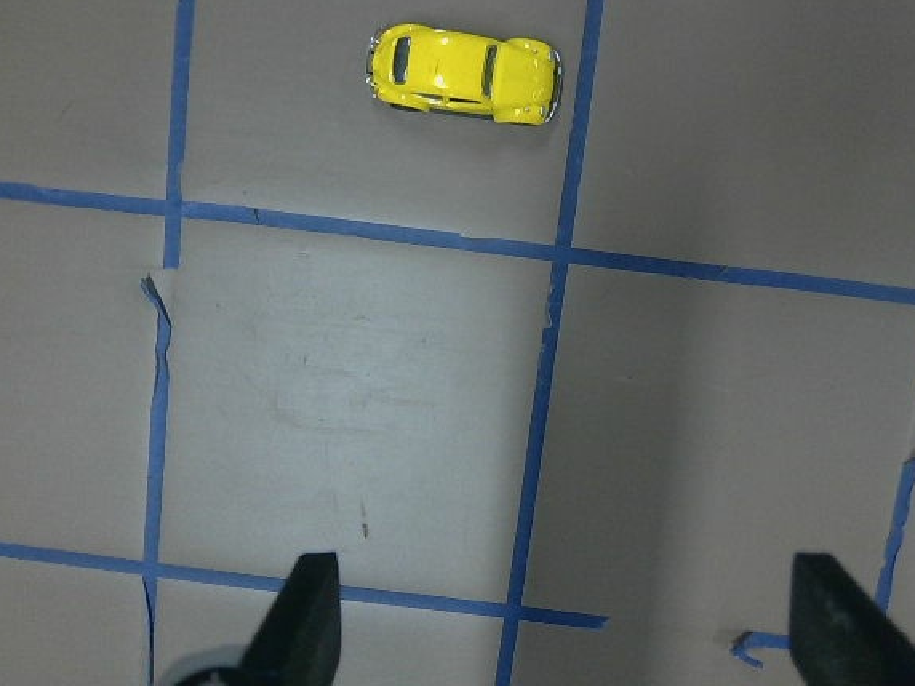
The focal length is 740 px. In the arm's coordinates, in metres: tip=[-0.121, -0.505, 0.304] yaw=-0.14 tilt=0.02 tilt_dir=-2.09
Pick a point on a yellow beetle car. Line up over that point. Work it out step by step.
Yellow beetle car: at (424, 69)
Where the gripper would land: (525, 334)
Gap right in the image ≈ -0.056 m
Gap up in the image ≈ 0.157 m
Image right, in the arm's axes = (cos(yaw), sin(yaw)) = (cos(-0.14), sin(-0.14)) = (0.990, -0.140)
Image up, in the arm's axes = (-sin(yaw), cos(yaw)) = (0.140, 0.990)
Move = gap right * image right + gap up * image up = -0.056 * (0.990, -0.140) + 0.157 * (0.140, 0.990) = (-0.033, 0.163) m
New position = tip + move = (-0.121, -0.505) + (-0.033, 0.163) = (-0.154, -0.342) m
Length of the move = sqrt((-0.033)^2 + 0.163^2) = 0.166 m
Already lined up (within 0.02 m)? 0.166 >= 0.02, so no
